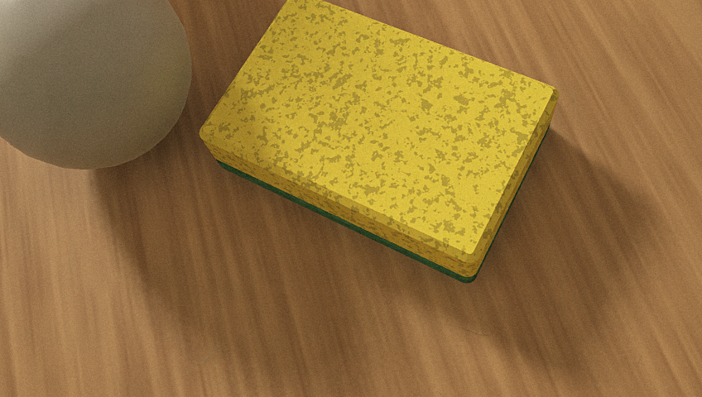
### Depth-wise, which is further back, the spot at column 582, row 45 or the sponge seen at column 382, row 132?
The spot at column 582, row 45.

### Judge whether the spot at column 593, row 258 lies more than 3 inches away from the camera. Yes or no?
Yes.

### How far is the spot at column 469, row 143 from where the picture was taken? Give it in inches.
Roughly 7.8 inches.

